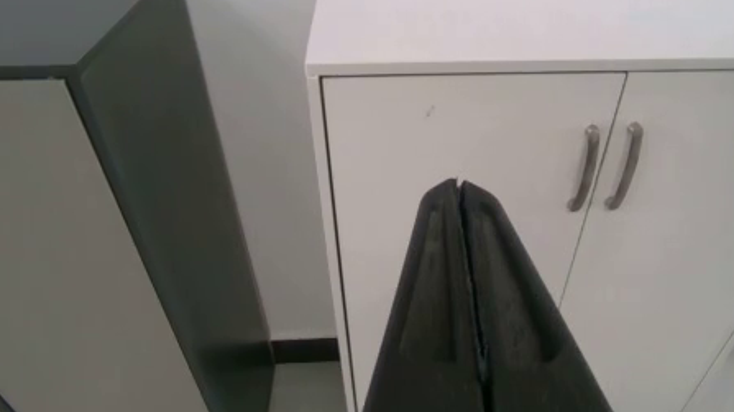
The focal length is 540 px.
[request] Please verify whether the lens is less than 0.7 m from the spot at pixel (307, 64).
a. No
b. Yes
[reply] b. Yes
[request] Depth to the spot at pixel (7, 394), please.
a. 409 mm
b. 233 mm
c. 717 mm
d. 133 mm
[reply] c. 717 mm
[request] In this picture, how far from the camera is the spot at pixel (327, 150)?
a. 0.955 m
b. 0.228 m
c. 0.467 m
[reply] c. 0.467 m
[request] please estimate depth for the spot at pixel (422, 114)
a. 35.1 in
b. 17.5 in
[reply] b. 17.5 in
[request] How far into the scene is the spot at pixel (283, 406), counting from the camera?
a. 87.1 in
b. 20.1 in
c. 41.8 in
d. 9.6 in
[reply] c. 41.8 in
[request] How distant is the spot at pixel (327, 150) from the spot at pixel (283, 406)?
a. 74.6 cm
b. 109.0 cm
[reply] a. 74.6 cm
